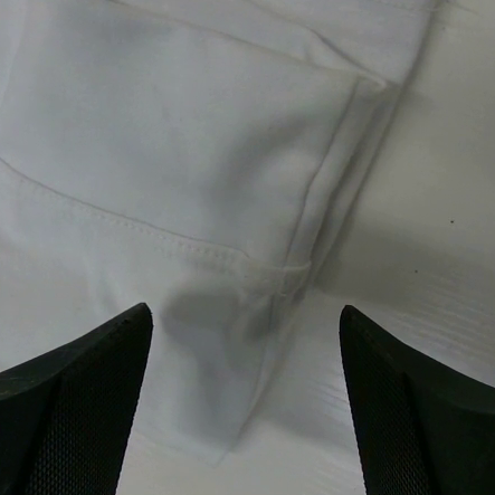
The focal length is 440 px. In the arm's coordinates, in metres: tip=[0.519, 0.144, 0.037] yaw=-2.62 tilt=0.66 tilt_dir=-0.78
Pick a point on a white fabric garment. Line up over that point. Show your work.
White fabric garment: at (106, 154)
Going straight down, the gripper lands at: (254, 299)
Offset right in the picture ≈ -0.055 m
Offset up in the picture ≈ 0.053 m
Picture right, in the arm's axes = (cos(yaw), sin(yaw)) = (cos(-2.62), sin(-2.62)) = (-0.867, -0.498)
Picture up, in the arm's axes = (-sin(yaw), cos(yaw)) = (0.498, -0.867)
Move = offset right * picture right + offset up * picture up = -0.055 * (-0.867, -0.498) + 0.053 * (0.498, -0.867) = (0.074, -0.019) m
New position = tip + move = (0.519, 0.144) + (0.074, -0.019) = (0.593, 0.125) m
Distance to move = sqrt(0.074^2 + (-0.019)^2) = 0.076 m
Lined up to begin with (within 0.02 m)? 0.076 >= 0.02, so no
